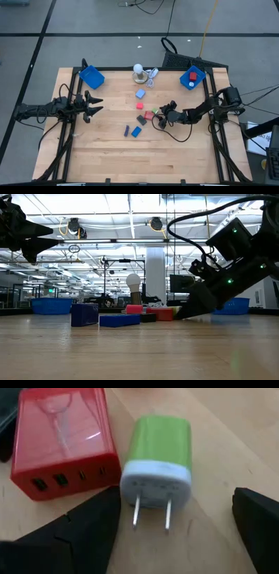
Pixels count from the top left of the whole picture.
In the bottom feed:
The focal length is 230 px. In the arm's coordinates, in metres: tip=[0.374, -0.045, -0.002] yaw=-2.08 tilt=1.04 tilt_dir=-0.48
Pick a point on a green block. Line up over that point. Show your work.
Green block: pixel (155, 458)
Going straight down, the gripper lands at: (175, 494)
Error right in the picture ~ -0.008 m
Error up in the picture ~ 0.000 m
Picture right, in the arm's axes = (cos(yaw), sin(yaw)) = (cos(-2.08), sin(-2.08)) = (-0.487, -0.873)
Picture up, in the arm's axes = (-sin(yaw), cos(yaw)) = (0.873, -0.487)
Move = error right * picture right + error up * picture up = -0.008 * (-0.487, -0.873) + 0.000 * (0.873, -0.487) = (0.004, 0.007) m
Target = tip + move = (0.374, -0.045) + (0.004, 0.007) = (0.378, -0.038) m
Distance to move = sqrt(0.004**2 + 0.007**2) = 0.008 m
Lined up before moving (within 0.02 m)? 0.008 < 0.02, so yes
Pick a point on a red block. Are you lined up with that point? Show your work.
Red block: pixel (64, 436)
Going straight down, the gripper lands at: (175, 494)
Error right in the picture ~ -0.048 m
Error up in the picture ~ 0.014 m
Picture right, in the arm's axes = (cos(yaw), sin(yaw)) = (cos(-2.08), sin(-2.08)) = (-0.487, -0.873)
Picture up, in the arm's axes = (-sin(yaw), cos(yaw)) = (0.873, -0.487)
Move = error right * picture right + error up * picture up = -0.048 * (-0.487, -0.873) + 0.014 * (0.873, -0.487) = (0.036, 0.035) m
Target = tip + move = (0.374, -0.045) + (0.036, 0.035) = (0.410, -0.010) m
Distance to move = sqrt(0.036**2 + 0.035**2) = 0.050 m
Lined up (within 0.02 m)? 0.050 >= 0.02, so no
